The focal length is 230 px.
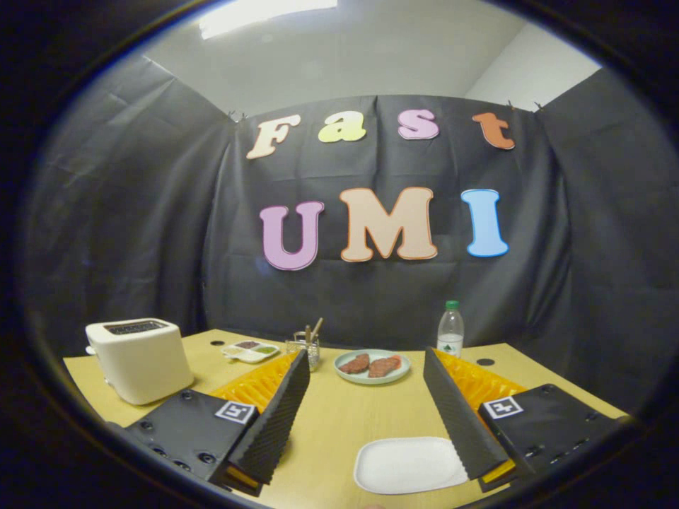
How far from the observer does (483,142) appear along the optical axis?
2.689 feet

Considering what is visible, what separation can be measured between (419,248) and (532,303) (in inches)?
21.44

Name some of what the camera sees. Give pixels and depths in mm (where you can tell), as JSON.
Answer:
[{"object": "wooden table", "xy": [335, 416], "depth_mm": 338}, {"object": "white toaster", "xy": [141, 359]}, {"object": "small white divided tray", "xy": [252, 350], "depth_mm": 656}, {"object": "pale green plate", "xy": [343, 371], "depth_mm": 525}, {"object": "clear water bottle", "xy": [450, 329]}, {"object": "bare white rectangular plate", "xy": [406, 464]}]

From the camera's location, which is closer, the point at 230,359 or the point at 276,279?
the point at 230,359

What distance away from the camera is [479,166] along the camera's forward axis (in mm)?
816

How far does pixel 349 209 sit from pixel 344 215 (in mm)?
34

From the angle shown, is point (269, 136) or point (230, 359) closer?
point (230, 359)

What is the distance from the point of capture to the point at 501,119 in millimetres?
806

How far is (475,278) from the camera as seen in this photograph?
76.6 cm

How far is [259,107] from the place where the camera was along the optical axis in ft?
3.973

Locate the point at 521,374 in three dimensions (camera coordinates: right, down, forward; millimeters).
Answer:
(454, 354, 374)

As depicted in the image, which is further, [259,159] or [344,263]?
[259,159]

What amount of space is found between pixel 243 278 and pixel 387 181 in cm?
81.0

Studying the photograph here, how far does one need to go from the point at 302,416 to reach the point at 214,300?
0.851 m

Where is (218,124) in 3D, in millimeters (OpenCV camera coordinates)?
(-745, -880, 1015)

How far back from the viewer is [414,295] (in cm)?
82.9

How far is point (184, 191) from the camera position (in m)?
0.875

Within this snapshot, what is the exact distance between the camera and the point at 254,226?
1048 millimetres
